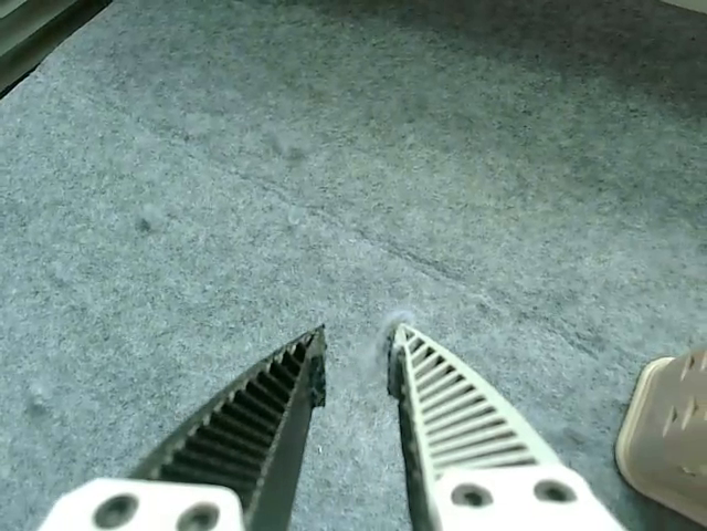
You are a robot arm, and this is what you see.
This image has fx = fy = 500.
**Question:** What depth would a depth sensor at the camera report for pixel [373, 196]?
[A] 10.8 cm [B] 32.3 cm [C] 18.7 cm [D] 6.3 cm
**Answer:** B

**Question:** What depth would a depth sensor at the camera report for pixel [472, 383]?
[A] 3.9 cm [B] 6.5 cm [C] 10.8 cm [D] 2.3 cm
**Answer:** C

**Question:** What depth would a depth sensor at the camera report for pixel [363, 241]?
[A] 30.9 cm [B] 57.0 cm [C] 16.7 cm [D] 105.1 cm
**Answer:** A

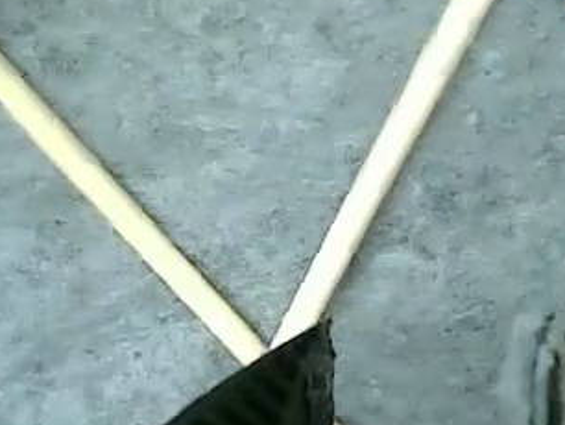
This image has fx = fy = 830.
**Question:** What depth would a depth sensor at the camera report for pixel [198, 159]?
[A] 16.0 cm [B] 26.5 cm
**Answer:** A

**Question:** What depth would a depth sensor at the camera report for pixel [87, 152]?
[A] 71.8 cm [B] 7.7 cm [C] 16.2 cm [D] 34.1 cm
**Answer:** C

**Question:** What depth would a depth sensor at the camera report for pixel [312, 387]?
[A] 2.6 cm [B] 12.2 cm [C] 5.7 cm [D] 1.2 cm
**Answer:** B

